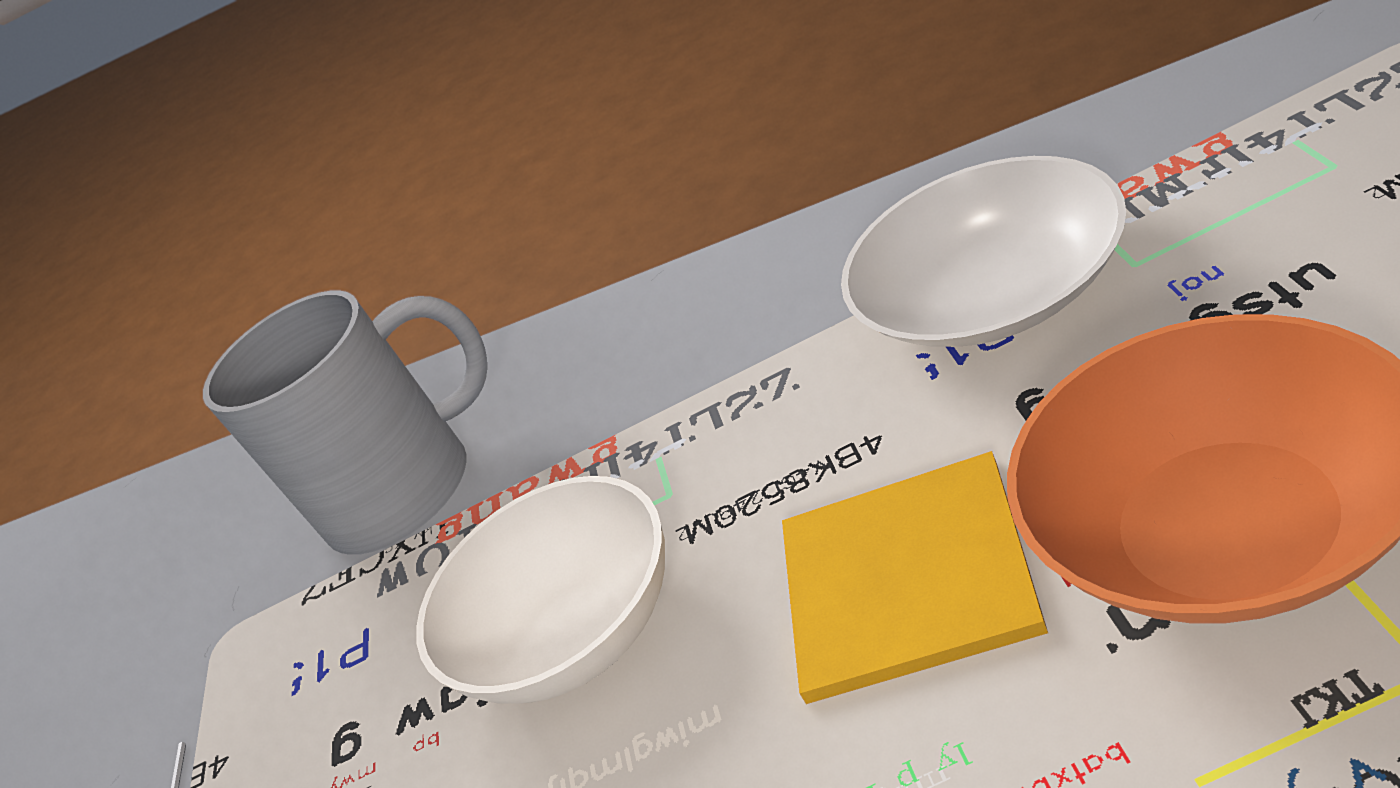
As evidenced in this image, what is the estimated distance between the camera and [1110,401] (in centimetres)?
43.8

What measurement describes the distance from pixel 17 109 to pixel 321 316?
5.22 metres

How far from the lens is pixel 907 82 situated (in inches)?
87.14

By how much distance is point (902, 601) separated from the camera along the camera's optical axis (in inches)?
17.04

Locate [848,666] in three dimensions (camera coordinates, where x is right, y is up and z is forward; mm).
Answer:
(48, -88, 422)

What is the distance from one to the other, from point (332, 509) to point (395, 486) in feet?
0.10

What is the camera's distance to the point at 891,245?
1.873 ft

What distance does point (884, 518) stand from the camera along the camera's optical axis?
1.524ft

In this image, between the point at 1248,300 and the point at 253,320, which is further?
the point at 253,320

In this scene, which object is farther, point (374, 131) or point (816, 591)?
point (374, 131)

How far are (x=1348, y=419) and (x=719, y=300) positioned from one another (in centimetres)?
30.3

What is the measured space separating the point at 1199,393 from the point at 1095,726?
0.405 ft

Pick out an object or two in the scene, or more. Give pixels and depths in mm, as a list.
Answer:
- tile (907, 579): 439 mm

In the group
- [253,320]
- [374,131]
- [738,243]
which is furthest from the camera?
[374,131]

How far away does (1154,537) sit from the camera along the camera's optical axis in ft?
1.35

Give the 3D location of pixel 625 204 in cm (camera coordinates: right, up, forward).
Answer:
(-13.2, 33.7, 231.6)

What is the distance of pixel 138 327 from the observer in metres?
2.85

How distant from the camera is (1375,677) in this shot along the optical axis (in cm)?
35.2
